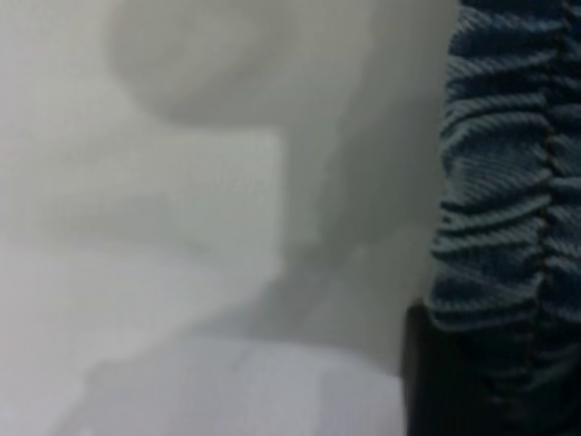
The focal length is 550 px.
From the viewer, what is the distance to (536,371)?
119 mm

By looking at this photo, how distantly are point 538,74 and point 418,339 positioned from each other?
0.06m

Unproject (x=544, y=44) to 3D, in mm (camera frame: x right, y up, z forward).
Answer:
(50, 37, 114)

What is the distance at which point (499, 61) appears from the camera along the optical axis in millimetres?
116

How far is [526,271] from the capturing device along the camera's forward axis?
0.386ft

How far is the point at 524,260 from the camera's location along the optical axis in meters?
0.12

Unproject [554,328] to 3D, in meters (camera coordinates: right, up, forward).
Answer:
(0.054, -0.022, 0.118)

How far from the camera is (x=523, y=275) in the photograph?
11.8 cm

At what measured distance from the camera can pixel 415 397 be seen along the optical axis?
91 mm

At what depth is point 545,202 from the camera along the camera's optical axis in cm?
11.7

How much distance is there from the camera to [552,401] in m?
0.12

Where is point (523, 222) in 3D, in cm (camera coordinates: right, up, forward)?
(4.8, 0.0, 11.8)

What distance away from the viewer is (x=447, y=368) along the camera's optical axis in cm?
9.9
